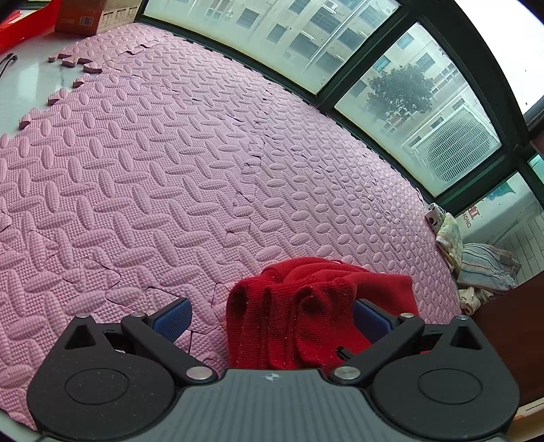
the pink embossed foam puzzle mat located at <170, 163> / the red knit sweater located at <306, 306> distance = 0.196m
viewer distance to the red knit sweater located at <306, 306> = 0.156m
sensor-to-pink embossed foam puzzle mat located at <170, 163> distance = 0.240m
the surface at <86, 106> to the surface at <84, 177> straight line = 0.121m
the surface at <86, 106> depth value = 0.208m
